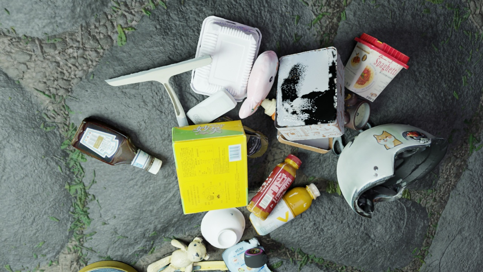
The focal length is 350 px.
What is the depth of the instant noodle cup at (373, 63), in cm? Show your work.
Opposite edges: (354, 38), (408, 67)
Real size ≈ 14.4 cm
Apparent size = √((408 - 354)² + (67 - 38)²) = 61 px
Distance from the camera = focal length · real size / apparent size = 350 · 14.4 / 61 = 82.6 cm
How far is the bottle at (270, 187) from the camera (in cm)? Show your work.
Opposite edges: (297, 157), (254, 214)
Real size ≈ 17.8 cm
Apparent size = √((297 - 254)² + (214 - 157)²) = 71 px
Distance from the camera = focal length · real size / apparent size = 350 · 17.8 / 71 = 87.7 cm
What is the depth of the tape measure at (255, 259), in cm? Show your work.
Opposite edges: (244, 257), (267, 257)
Real size ≈ 6.0 cm
Apparent size = 267 - 244 = 23 px
Distance from the camera = focal length · real size / apparent size = 350 · 6.0 / 23 = 91.3 cm
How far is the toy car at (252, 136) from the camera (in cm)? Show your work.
Opposite edges: (221, 116), (261, 156)
Real size ≈ 13.6 cm
Apparent size = √((261 - 221)² + (156 - 116)²) = 57 px
Distance from the camera = focal length · real size / apparent size = 350 · 13.6 / 57 = 83.5 cm
